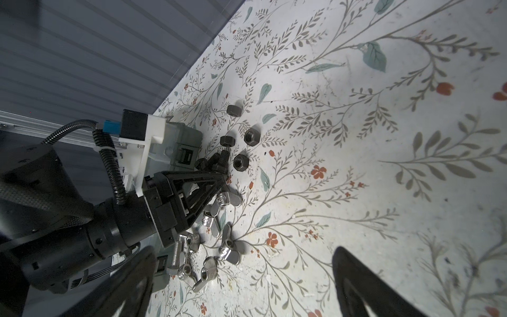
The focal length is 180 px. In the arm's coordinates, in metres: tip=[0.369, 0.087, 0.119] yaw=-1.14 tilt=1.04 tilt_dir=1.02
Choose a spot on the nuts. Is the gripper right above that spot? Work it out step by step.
Nuts: at (250, 136)
Going straight down, the gripper lands at: (321, 239)
Gap right in the picture: about -0.080 m
Gap up in the picture: about 0.123 m
Picture right, in the arm's axes = (cos(yaw), sin(yaw)) = (cos(-1.14), sin(-1.14)) = (0.418, -0.909)
Picture up, in the arm's axes = (-sin(yaw), cos(yaw)) = (0.909, 0.418)
Move = gap right * picture right + gap up * picture up = -0.080 * (0.418, -0.909) + 0.123 * (0.909, 0.418) = (0.078, 0.124) m
Goal = tip + move = (0.369, 0.087) + (0.078, 0.124) = (0.447, 0.211) m
Length of the move = sqrt(0.078^2 + 0.124^2) = 0.146 m
Lined up (within 0.02 m)? 0.146 >= 0.02, so no
